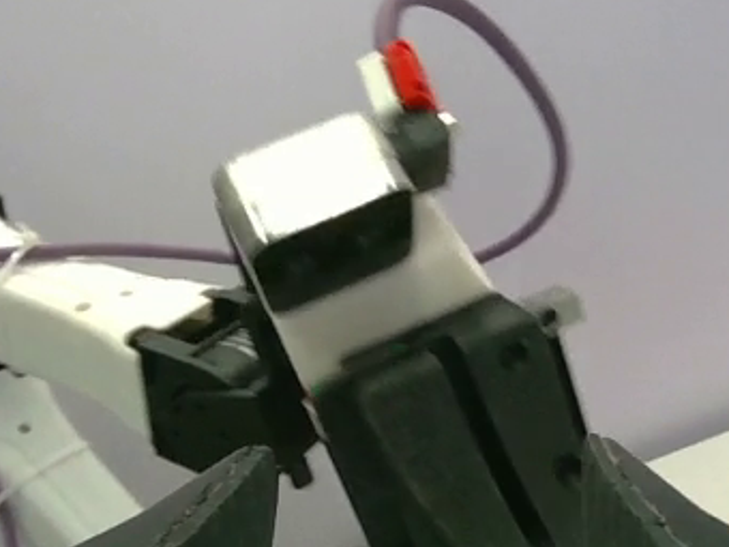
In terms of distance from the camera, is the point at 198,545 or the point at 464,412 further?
the point at 464,412

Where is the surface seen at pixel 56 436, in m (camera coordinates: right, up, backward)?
(-0.176, -0.095, -0.501)

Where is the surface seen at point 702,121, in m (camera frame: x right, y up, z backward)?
(0.290, 0.131, -0.714)

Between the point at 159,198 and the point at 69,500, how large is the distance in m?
0.30

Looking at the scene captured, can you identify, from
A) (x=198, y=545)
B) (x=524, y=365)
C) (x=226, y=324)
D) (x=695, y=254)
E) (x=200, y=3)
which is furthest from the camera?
(x=695, y=254)

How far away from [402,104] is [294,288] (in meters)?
0.05

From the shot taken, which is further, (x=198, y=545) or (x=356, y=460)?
(x=356, y=460)

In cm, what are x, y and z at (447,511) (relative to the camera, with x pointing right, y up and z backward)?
(2.0, -5.8, -20.1)

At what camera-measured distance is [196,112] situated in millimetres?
700

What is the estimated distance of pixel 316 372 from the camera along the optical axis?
8.74 inches

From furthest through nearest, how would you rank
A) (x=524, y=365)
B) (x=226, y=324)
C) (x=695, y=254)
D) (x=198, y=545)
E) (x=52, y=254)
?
(x=695, y=254) → (x=52, y=254) → (x=226, y=324) → (x=524, y=365) → (x=198, y=545)

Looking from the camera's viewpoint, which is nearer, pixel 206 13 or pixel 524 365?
pixel 524 365

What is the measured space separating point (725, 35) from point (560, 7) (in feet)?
0.47

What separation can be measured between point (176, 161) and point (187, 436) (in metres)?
0.40

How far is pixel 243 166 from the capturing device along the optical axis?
20.9 cm

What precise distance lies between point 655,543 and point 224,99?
0.65 metres

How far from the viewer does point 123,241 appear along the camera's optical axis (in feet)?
2.37

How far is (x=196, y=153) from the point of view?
70.7 cm

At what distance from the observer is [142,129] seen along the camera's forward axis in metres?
0.70

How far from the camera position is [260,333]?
321 mm

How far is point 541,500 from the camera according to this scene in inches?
7.95

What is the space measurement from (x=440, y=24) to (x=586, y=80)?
0.13 metres

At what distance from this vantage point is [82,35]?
685 mm
